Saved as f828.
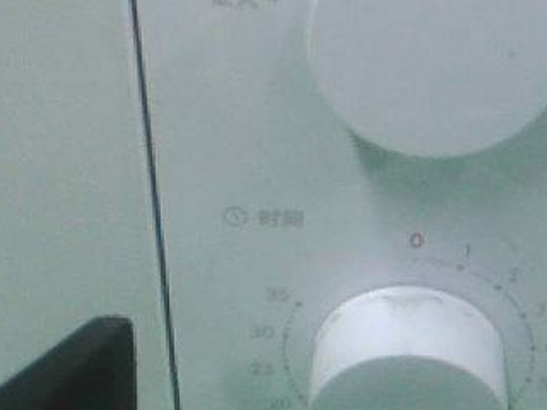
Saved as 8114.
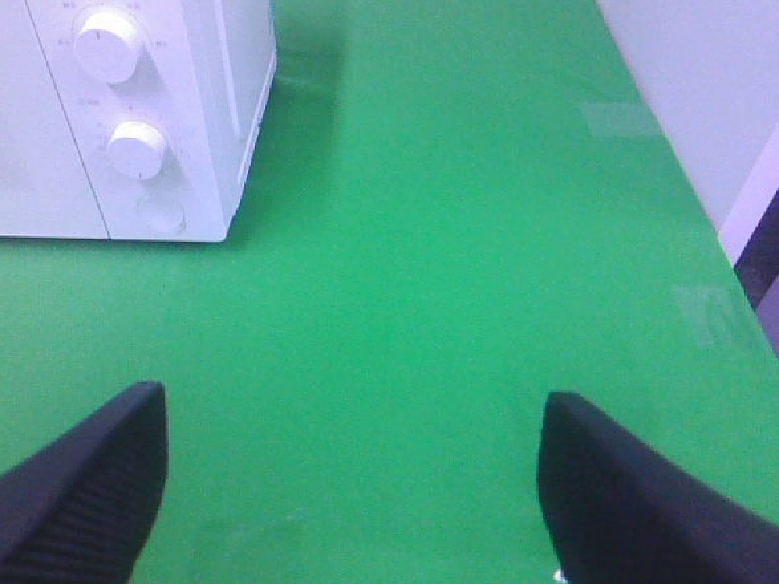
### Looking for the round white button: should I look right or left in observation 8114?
left

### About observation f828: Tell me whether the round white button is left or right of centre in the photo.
right

